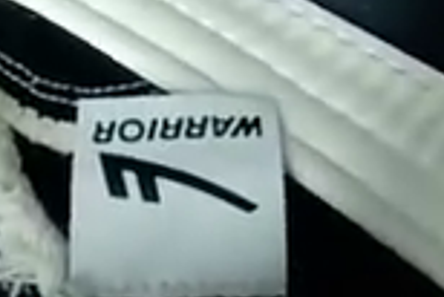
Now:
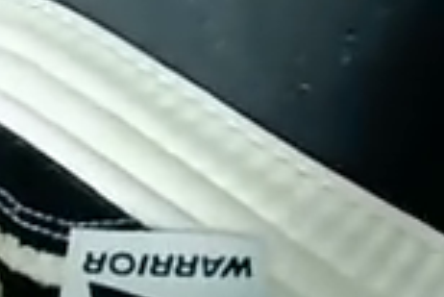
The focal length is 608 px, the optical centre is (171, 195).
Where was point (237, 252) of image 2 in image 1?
[247, 111]
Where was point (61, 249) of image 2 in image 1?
[75, 119]
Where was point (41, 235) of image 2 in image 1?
[59, 104]
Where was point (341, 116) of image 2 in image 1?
out of view
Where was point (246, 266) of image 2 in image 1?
[256, 125]
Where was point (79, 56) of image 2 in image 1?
out of view
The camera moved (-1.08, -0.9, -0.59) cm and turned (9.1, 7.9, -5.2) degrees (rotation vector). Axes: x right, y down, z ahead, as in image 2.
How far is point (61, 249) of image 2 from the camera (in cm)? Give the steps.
In image 1: (75, 119)
Lens distortion: small
Corrected for the turn = (75, 119) rotated by (-9.1, -7.9, 5.2) degrees = (-9, 203)
Parallax in x = -9 − 61 = -70 px
Pixels from centre = -9 − 171 = -180 px
Depth = (focal length × move right − pixels from centre × move ahead) / parallax = (608 × (-1.08) − (-180) × (-0.59)) / (-70) = (-656.64 − 106.2) / (-70) = -762.84 / (-70) = 10.9 cm
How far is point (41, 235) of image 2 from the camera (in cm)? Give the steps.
In image 1: (59, 104)
Lens distortion: small
Corrected for the turn = (59, 104) rotated by (-9.1, -7.9, 5.2) degrees = (-24, 186)
Parallax in x = -24 − 41 = -65 px
Pixels from centre = -24 − 171 = -195 px
Depth = (focal length × move right − pixels from centre × move ahead) / parallax = (608 × (-1.08) − (-195) × (-0.59)) / (-65) = (-656.64 − 115.05) / (-65) = -771.69 / (-65) = 11.9 cm
